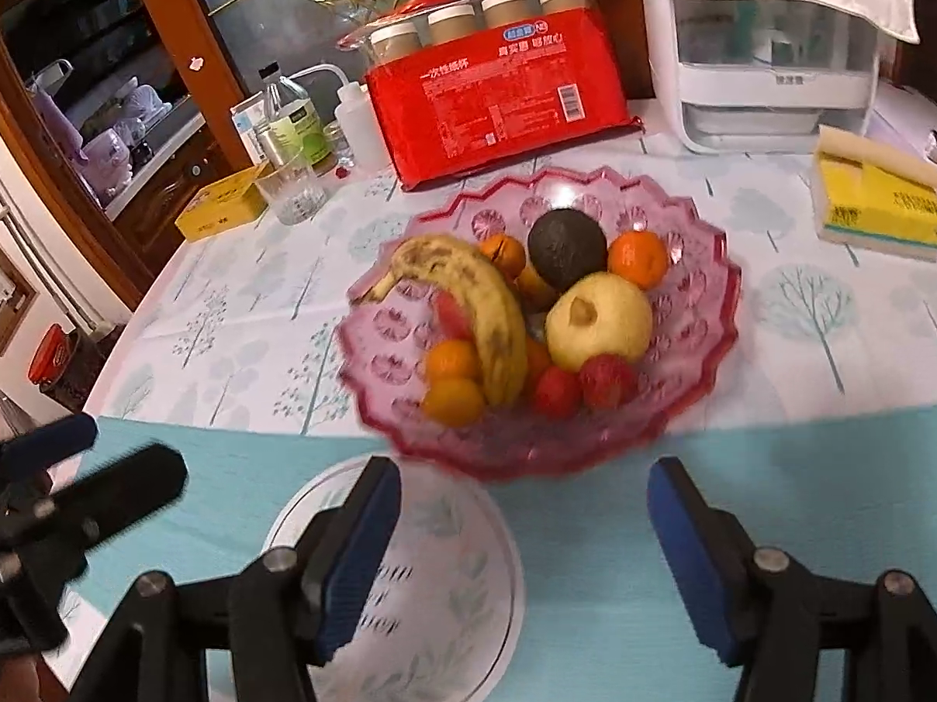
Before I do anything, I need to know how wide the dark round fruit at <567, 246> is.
The dark round fruit at <567, 246>: about 5.3 cm.
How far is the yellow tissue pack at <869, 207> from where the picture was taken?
Close to 32.0 cm.
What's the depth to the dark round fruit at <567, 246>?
I'd say 31.6 cm.
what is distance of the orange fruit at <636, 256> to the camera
31.5 cm from the camera.
